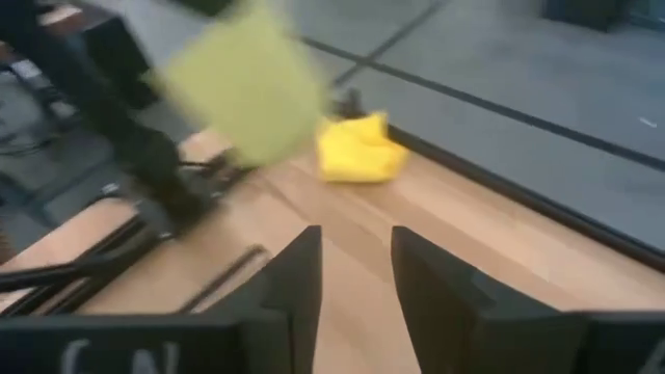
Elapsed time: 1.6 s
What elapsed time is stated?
1.6 s
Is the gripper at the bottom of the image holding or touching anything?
No, nothing is visible between its open fingers.
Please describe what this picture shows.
A blurry view from above a light wooden surface shows two dark gripper fingers in the foreground, a yellow crumpled item, a blurred yellow-green square and part of a dark mechanical structure, with a grey floor beyond.
I'd like the distance from the camera to the crumpled yellow cloth @ (353, 148).
63.4 centimetres
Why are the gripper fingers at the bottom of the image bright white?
They are not white; they are dark or black.
the crumpled yellow cloth @ (353, 148), width
15.6 centimetres
